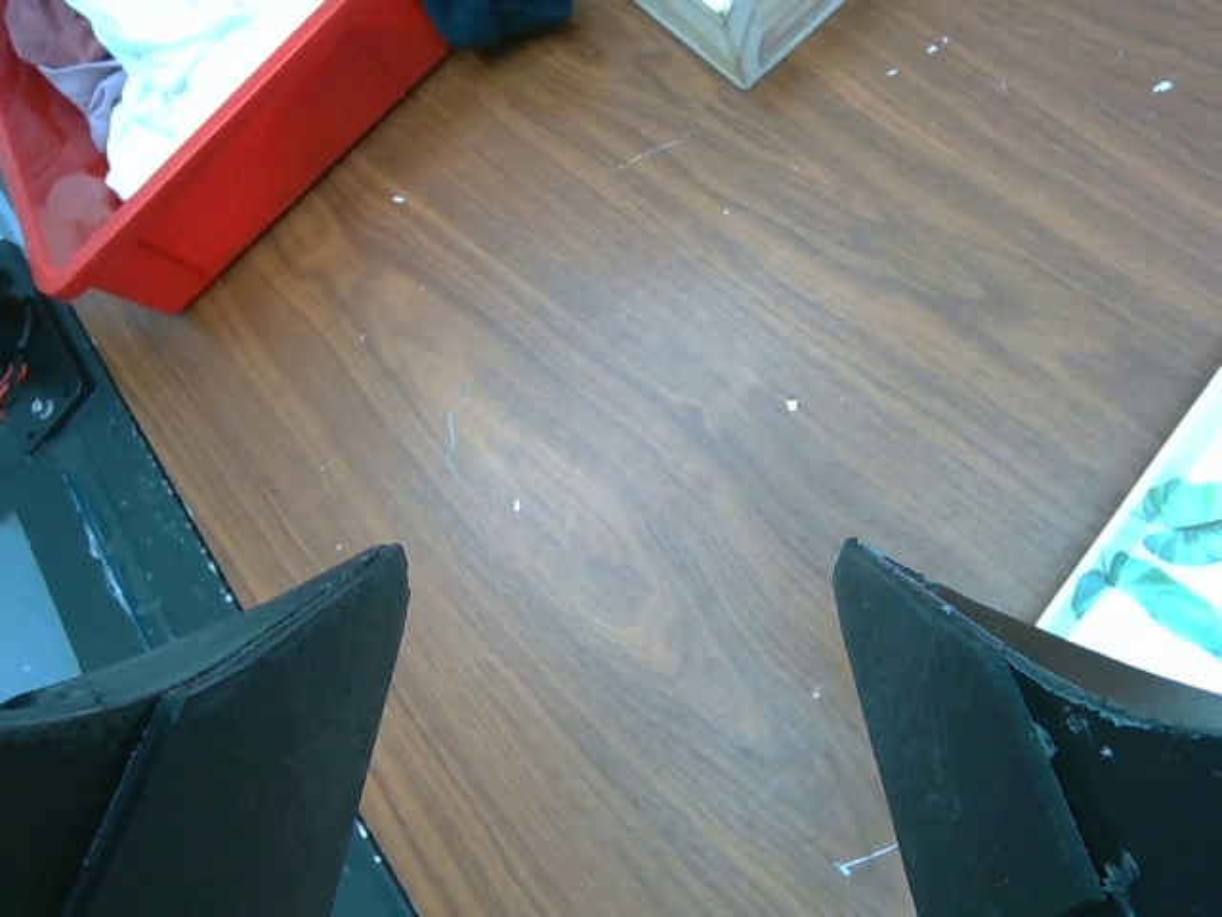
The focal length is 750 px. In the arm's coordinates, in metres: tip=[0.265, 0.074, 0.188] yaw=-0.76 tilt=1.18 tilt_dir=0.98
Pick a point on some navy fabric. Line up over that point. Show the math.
Navy fabric: pixel (472, 29)
Going straight down, the gripper lands at: (787, 621)
Offset right in the picture ≈ -0.147 m
Offset up in the picture ≈ 0.326 m
Picture right, in the arm's axes = (cos(yaw), sin(yaw)) = (cos(-0.76), sin(-0.76)) = (0.725, -0.689)
Picture up, in the arm's axes = (-sin(yaw), cos(yaw)) = (0.689, 0.725)
Move = offset right × picture right + offset up × picture up = -0.147 × (0.725, -0.689) + 0.326 × (0.689, 0.725) = (0.118, 0.338) m
Goal = tip + move = (0.265, 0.074) + (0.118, 0.338) = (0.383, 0.412) m
Length of the move = √(0.118² + 0.338²) = 0.358 m
Lined up before moving (within 0.02 m)? 0.358 ≥ 0.02, so no
